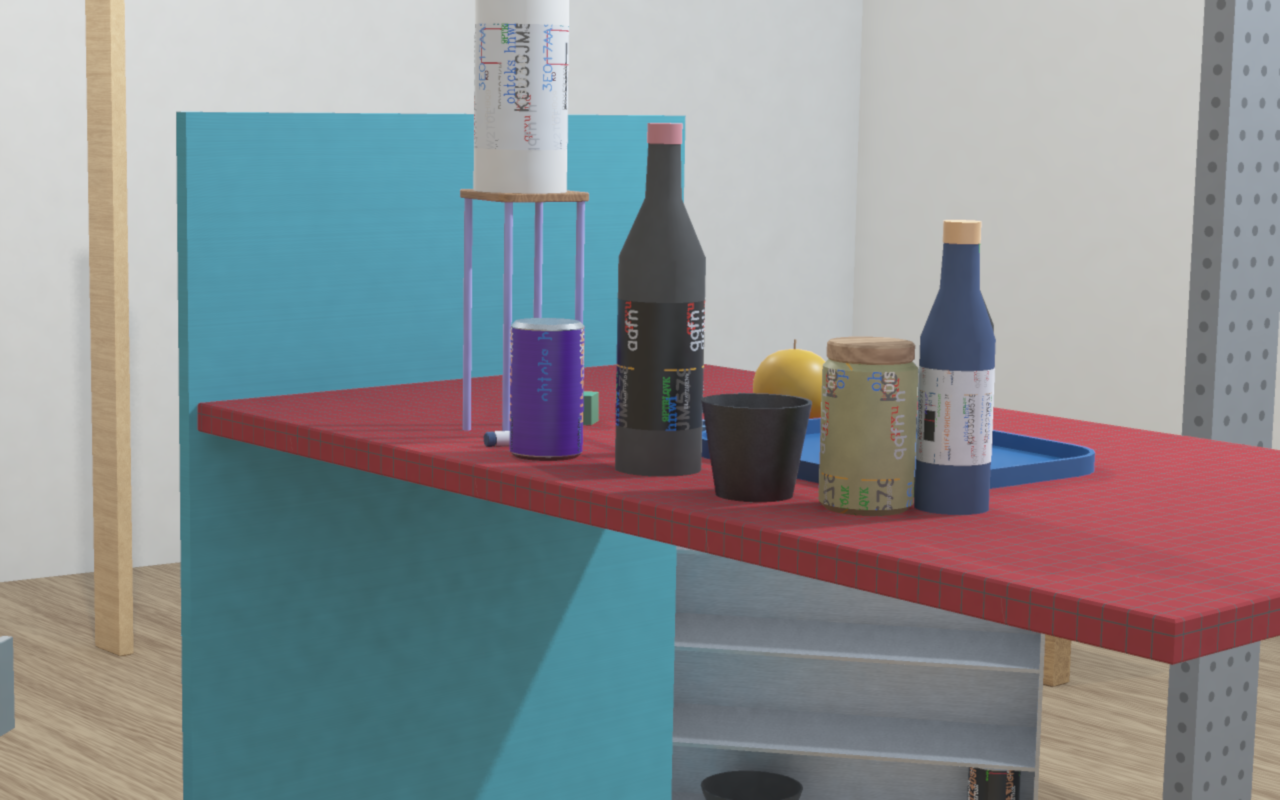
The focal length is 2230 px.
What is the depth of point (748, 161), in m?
6.42
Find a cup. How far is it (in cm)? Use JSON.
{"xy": [755, 444], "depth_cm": 179.0}
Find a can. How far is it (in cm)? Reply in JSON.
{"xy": [546, 389], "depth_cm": 197.2}
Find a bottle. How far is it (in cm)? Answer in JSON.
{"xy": [956, 384], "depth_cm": 175.2}
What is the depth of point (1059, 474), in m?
1.94
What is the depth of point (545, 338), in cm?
196.6
